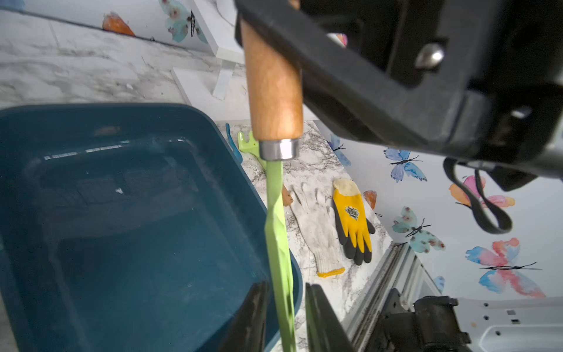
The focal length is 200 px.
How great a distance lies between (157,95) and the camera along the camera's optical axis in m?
0.397

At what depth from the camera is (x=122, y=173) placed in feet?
0.948

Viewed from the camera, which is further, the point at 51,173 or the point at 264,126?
the point at 51,173

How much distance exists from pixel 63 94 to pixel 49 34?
0.421 ft

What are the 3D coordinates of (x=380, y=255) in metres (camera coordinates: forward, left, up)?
(0.549, -0.266, -0.199)

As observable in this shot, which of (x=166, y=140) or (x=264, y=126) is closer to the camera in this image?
(x=264, y=126)

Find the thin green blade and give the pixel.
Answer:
(279,243)

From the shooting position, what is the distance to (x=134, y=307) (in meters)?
0.230

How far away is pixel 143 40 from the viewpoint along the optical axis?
0.449 metres

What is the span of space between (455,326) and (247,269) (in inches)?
13.06

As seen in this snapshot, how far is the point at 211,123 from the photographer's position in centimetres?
34.3

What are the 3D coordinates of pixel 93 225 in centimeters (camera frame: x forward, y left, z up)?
(24.5, 23.7, -5.3)

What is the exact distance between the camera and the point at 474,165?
0.058 m

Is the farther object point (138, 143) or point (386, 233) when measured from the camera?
point (386, 233)

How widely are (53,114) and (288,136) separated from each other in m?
0.323

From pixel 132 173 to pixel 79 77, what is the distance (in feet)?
0.629

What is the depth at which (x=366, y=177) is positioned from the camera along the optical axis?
69.1 cm

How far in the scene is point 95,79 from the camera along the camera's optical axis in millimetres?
343
